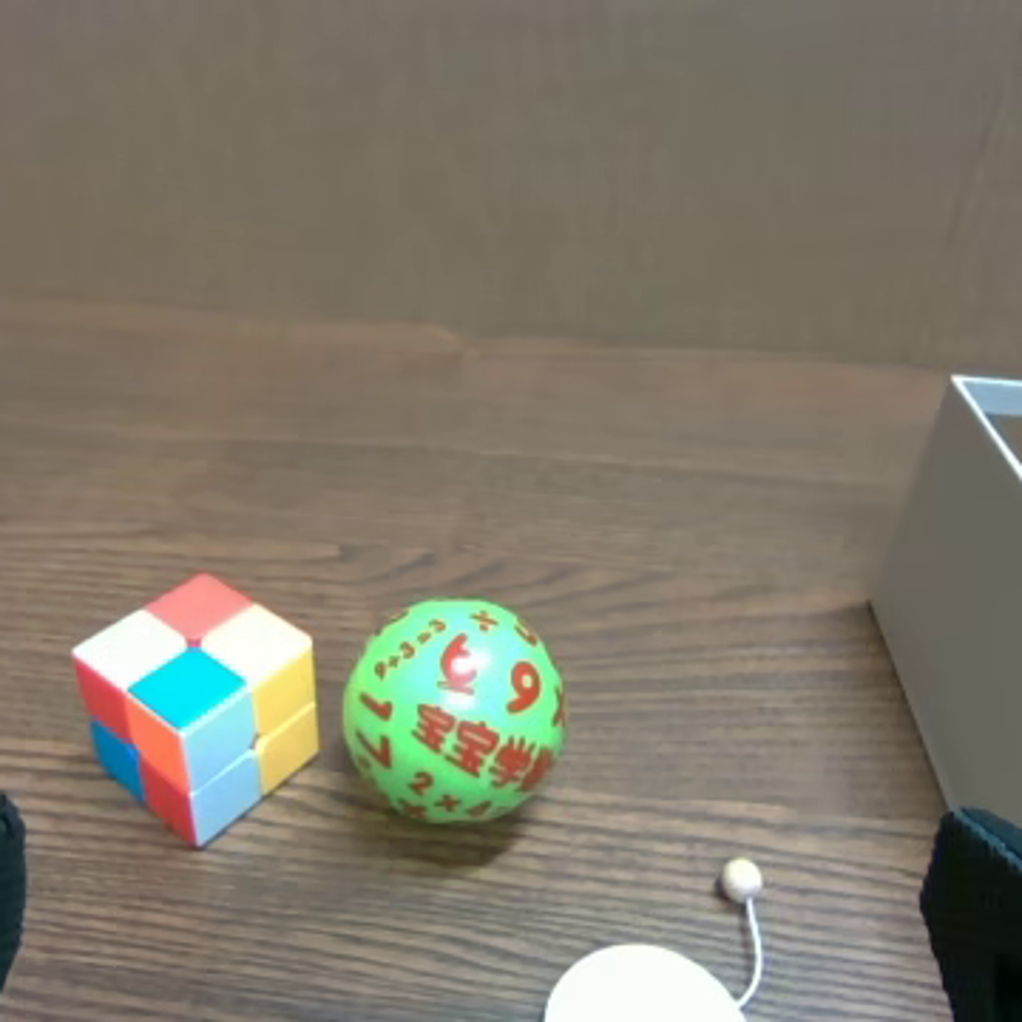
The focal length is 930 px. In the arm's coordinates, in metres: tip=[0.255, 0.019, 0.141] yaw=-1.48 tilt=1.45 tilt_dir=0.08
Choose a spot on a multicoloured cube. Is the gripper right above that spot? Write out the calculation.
Multicoloured cube: pixel (200, 668)
Where the gripper would land: below the image
Gap right in the image ≈ -0.073 m
Gap up in the image ≈ 0.132 m
Image right, in the arm's axes = (cos(yaw), sin(yaw)) = (cos(-1.48), sin(-1.48)) = (0.091, -0.996)
Image up, in the arm's axes = (-sin(yaw), cos(yaw)) = (0.996, 0.091)
Move = gap right × image right + gap up × image up = -0.073 × (0.091, -0.996) + 0.132 × (0.996, 0.091) = (0.125, 0.085) m
Target = tip + move = (0.255, 0.019) + (0.125, 0.085) = (0.380, 0.104) m
Length of the move = √(0.125² + 0.085²) = 0.151 m
Lined up (within 0.02 m)? 0.151 ≥ 0.02, so no
